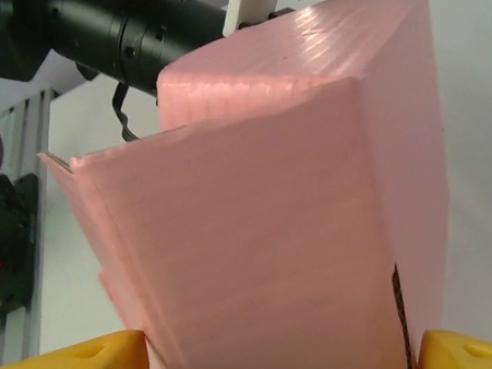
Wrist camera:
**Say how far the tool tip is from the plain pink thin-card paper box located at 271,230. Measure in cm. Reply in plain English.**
Distance from the claw tips to the plain pink thin-card paper box located at 271,230 is estimated at 3.1 centimeters.

